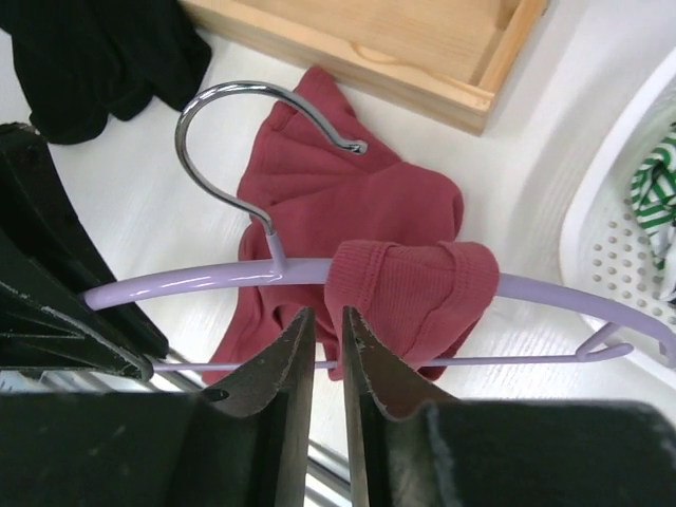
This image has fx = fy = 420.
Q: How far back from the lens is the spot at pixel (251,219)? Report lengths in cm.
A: Roughly 39.7 centimetres.
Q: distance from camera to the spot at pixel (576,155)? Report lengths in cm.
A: Maybe 34.1 centimetres.
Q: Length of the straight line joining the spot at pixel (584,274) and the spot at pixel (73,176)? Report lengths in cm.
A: About 52.5 centimetres.
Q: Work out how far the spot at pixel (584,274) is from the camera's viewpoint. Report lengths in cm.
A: It's 32.8 centimetres away.
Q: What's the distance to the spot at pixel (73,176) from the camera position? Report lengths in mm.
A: I'd estimate 463 millimetres.
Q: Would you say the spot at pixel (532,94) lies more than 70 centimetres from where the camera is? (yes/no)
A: no
